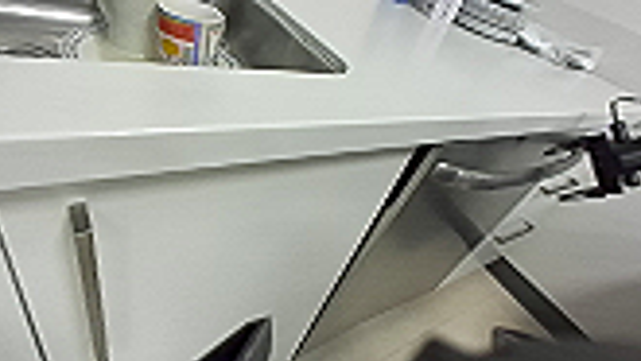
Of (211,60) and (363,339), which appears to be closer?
(211,60)

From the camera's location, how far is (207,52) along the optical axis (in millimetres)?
531

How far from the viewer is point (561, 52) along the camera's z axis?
1072mm

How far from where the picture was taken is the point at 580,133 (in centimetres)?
77.3

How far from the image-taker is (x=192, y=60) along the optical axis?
0.525 m

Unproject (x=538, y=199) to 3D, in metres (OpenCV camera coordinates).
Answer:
(0.685, 0.061, 1.115)

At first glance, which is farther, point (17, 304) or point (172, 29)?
point (172, 29)

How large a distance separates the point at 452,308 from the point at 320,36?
124.2 cm

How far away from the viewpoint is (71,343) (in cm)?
39.4

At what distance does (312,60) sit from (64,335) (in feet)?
1.495

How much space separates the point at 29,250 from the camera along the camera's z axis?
29.1 cm

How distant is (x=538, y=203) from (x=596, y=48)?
523 millimetres

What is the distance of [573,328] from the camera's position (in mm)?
1360

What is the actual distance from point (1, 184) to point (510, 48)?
1154 millimetres

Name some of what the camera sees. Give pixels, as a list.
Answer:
- white cabinet door (207,262)

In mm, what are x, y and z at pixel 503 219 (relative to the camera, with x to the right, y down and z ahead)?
(543, 116, 1052)

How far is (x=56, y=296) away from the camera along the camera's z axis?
339mm

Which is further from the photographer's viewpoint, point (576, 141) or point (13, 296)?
point (576, 141)
